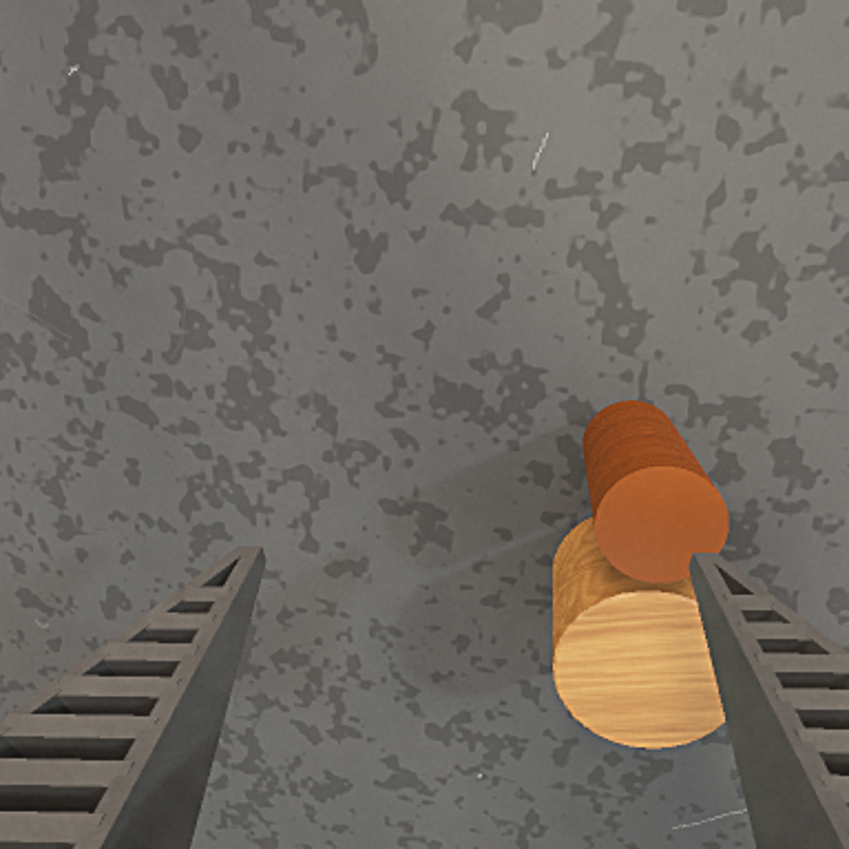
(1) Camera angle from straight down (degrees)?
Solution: 21°
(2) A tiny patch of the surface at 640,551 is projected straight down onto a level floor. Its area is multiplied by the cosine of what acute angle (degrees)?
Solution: 0°
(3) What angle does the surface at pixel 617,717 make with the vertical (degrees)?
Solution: 90°
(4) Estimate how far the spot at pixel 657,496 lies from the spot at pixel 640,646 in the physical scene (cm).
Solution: 4.7cm
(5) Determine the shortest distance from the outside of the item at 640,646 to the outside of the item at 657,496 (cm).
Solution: 0.8cm
